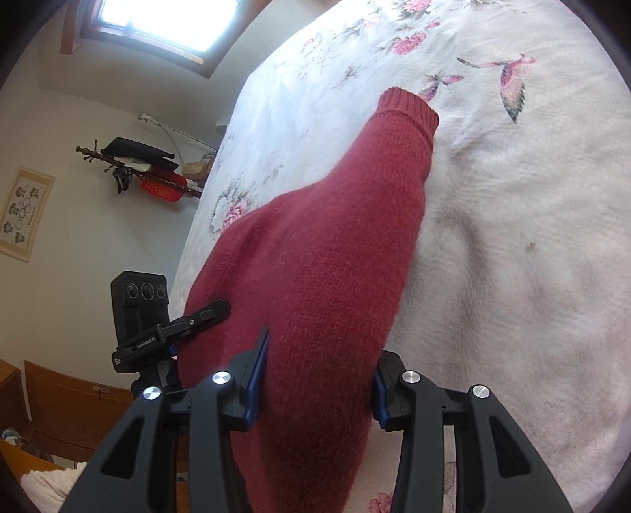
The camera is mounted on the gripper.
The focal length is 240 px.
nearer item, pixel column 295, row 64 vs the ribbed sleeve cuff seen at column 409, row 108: the ribbed sleeve cuff seen at column 409, row 108
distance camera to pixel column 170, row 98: 1628 mm
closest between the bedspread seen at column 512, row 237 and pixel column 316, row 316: pixel column 316, row 316
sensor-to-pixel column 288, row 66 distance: 735 mm
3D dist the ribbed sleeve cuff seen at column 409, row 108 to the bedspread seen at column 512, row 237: 119 mm
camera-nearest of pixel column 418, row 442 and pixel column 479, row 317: pixel column 418, row 442
